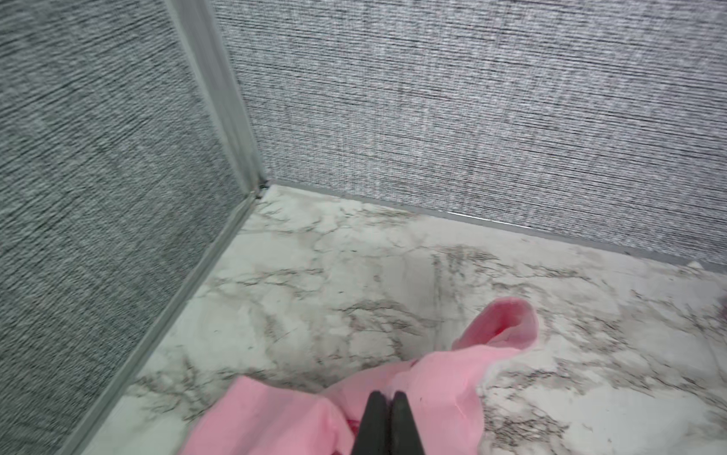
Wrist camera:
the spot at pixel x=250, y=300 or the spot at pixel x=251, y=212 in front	The spot at pixel x=250, y=300.
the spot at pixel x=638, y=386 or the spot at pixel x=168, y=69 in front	The spot at pixel x=638, y=386.
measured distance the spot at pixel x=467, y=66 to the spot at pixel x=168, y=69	40.8 cm.
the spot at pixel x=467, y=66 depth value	38.9 cm.
